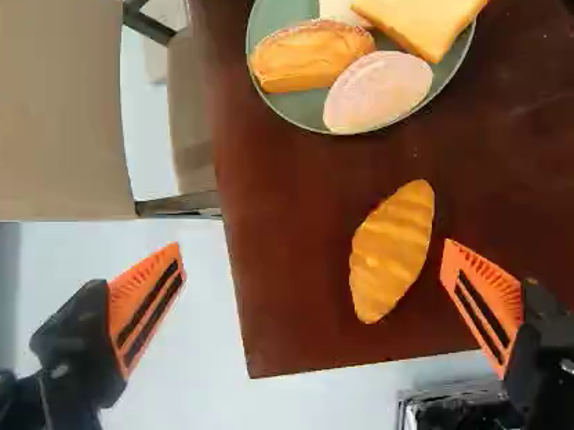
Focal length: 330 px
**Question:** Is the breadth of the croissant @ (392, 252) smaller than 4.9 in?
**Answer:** Yes.

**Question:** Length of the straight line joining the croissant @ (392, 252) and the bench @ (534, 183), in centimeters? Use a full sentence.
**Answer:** Measured in 3D, the distance from the croissant @ (392, 252) to the bench @ (534, 183) is 15 cm.

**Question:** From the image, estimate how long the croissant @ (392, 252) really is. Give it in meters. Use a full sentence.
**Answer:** In the real world, the longest dimension of the croissant @ (392, 252) is about 0.13 m.

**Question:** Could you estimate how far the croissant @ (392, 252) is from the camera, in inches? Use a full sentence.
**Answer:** Seen from the camera, the croissant @ (392, 252) lies at a depth of 11 in.

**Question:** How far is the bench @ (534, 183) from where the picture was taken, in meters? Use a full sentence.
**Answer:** The range from the camera to the bench @ (534, 183) is 0.30 m.

